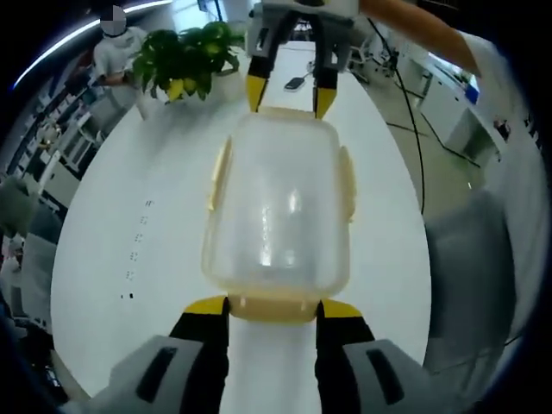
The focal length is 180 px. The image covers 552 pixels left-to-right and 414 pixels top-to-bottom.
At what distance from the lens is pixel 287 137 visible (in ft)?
0.59

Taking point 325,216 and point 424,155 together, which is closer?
point 325,216

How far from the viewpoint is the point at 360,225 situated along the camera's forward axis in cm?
29.0

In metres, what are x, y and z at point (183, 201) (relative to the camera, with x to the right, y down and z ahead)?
(-0.182, -0.026, 0.338)

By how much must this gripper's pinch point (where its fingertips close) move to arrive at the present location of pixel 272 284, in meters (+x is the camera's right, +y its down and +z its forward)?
(0.002, -0.002, -0.004)

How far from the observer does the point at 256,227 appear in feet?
0.46

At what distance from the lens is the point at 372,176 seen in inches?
13.14

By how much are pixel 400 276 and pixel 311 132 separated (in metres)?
0.27

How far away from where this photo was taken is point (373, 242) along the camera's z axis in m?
0.28

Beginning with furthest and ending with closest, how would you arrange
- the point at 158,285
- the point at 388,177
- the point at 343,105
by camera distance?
the point at 343,105 → the point at 388,177 → the point at 158,285

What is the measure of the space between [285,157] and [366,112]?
46.1 centimetres

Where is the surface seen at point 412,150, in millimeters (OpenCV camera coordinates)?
(1458, -663, 1398)

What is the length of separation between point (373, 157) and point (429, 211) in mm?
1375

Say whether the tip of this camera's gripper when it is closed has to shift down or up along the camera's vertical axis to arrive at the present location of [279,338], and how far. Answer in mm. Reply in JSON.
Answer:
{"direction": "down", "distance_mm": 132}

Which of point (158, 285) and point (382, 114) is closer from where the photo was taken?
point (158, 285)

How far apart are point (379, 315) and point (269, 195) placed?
0.846ft

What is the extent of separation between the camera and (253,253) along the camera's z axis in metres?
0.13

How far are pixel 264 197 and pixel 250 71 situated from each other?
0.13 meters

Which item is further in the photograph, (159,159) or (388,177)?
(159,159)

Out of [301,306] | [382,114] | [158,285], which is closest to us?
[301,306]

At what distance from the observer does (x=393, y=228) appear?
0.28 metres

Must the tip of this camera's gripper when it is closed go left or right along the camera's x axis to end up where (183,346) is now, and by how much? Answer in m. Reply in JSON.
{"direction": "left", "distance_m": 0.032}

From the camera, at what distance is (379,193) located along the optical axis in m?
0.32

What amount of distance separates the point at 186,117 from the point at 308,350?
67.3cm

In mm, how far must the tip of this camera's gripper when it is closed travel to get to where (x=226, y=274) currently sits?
32

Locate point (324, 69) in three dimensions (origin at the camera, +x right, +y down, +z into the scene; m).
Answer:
(0.050, -0.139, 0.129)

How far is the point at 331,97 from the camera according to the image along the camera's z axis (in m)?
0.15
